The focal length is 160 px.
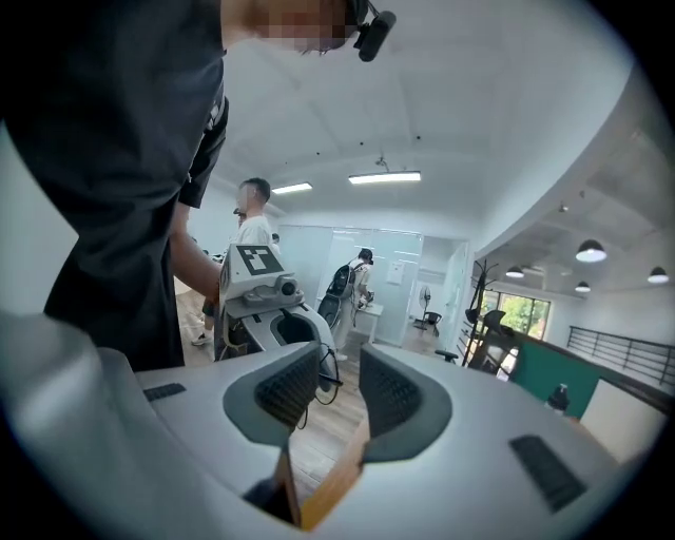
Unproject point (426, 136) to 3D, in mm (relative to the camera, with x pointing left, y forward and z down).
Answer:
(-1486, 2056, -2220)

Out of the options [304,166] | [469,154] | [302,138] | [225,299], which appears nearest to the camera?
[225,299]

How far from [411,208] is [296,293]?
3490 millimetres

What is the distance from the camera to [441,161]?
2430 millimetres

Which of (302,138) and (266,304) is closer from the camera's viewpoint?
(266,304)

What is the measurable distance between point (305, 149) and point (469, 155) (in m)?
3.27

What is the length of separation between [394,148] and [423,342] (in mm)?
3846

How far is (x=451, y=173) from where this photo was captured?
2.53 m

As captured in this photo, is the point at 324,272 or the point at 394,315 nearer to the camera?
the point at 394,315

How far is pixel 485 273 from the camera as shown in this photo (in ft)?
5.11

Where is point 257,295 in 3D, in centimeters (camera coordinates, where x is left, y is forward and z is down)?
(9.4, 16.9, 3.4)

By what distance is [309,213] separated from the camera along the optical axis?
4249 millimetres

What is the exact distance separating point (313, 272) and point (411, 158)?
3325mm

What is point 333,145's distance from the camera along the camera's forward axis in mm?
2737

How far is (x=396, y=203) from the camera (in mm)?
3215

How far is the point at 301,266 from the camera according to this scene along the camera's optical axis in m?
4.08

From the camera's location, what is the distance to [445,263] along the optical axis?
11.427 feet

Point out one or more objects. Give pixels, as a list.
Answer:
- glasses (325, 383)
